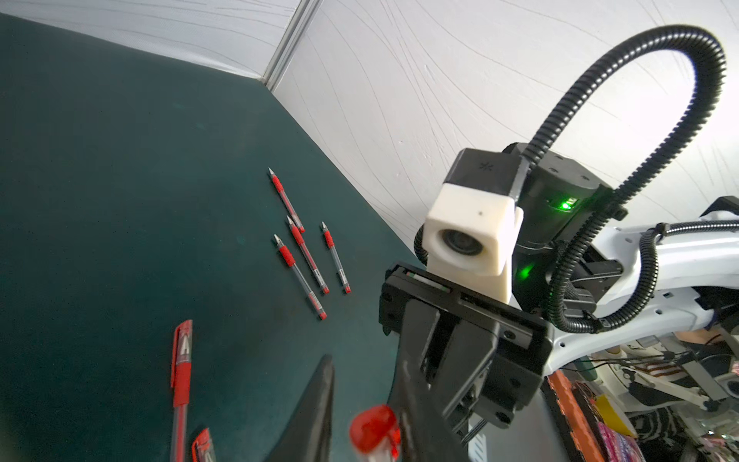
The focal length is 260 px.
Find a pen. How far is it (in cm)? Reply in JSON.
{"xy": [281, 246], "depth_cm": 37.1}
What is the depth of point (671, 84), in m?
0.459
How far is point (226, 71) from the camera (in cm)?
59.9
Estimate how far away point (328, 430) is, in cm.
7.7
